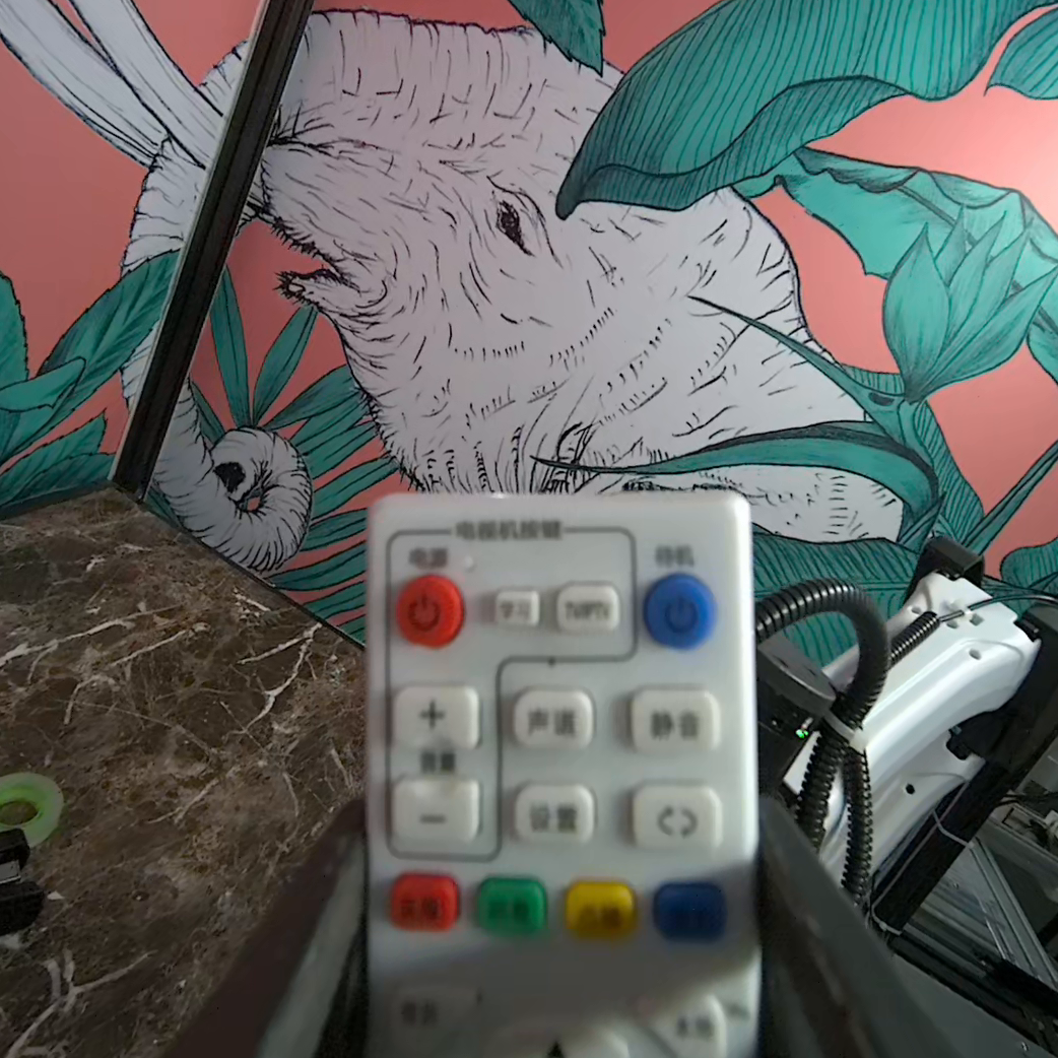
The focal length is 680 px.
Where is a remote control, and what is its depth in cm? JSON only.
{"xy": [561, 615], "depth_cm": 8.6}
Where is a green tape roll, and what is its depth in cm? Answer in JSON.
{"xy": [26, 789], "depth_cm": 46.8}
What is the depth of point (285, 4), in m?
0.735
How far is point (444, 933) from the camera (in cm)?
8.3
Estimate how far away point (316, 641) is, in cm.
75.3
